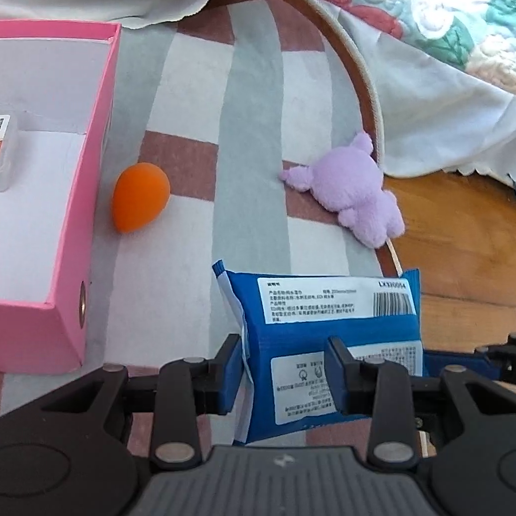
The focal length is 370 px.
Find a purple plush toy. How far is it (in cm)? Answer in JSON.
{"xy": [346, 180], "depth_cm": 32.3}
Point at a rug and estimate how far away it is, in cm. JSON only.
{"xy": [232, 95], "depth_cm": 35.7}
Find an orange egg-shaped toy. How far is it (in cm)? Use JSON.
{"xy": [141, 194], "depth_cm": 23.5}
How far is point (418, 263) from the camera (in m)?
0.37
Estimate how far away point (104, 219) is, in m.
0.25
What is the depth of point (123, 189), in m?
0.23
